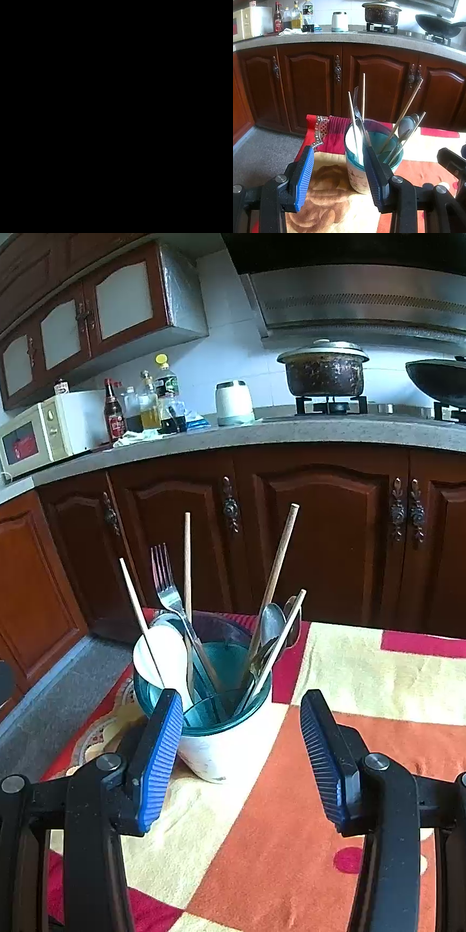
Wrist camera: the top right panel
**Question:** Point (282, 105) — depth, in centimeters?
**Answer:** 100.2 cm

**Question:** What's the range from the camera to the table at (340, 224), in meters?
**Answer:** 0.258 m

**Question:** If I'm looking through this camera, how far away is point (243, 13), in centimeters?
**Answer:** 78.9 cm

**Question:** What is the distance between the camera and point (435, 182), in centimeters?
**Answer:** 34.4 cm

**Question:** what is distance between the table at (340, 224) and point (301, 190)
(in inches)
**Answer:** 10.1 in

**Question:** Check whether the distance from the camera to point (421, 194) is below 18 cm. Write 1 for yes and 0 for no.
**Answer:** 1

